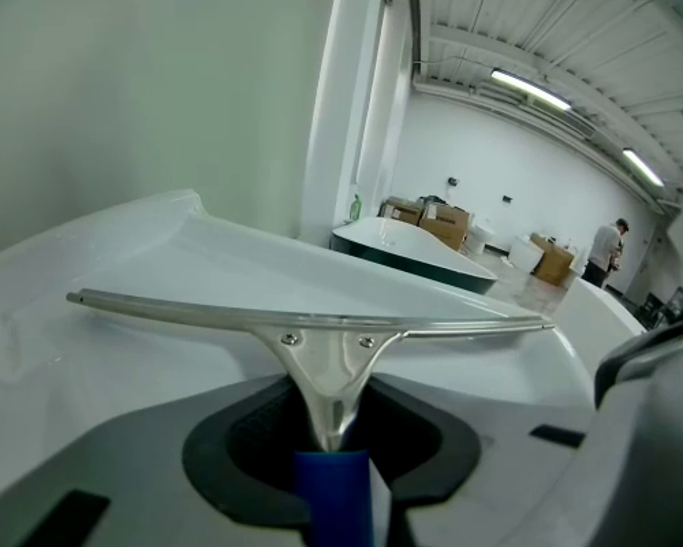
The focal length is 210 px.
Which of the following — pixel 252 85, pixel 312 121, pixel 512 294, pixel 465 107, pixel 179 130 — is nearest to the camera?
pixel 179 130

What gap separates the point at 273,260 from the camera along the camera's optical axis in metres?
0.212

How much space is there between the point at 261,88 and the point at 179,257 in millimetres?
649

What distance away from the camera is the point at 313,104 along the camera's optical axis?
2.662 feet

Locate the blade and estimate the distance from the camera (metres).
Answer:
(313, 323), 0.106 metres

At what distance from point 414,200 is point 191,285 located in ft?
14.025

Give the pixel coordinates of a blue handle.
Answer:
(339, 503)

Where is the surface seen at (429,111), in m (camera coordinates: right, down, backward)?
(1.649, -2.941, -3.065)

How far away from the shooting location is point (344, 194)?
112.5 centimetres

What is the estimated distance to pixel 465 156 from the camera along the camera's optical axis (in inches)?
128.75

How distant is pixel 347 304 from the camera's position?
185 mm

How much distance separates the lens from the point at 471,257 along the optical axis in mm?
3200

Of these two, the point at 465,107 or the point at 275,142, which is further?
the point at 465,107

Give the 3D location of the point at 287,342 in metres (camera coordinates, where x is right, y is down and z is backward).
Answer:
(-0.026, 0.034, -0.096)

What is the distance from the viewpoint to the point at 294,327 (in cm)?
10.2

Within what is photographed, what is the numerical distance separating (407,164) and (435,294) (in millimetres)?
4175

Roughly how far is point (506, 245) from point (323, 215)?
14.562 ft

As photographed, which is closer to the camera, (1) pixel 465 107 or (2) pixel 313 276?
(2) pixel 313 276

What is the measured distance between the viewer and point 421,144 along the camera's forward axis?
3374mm
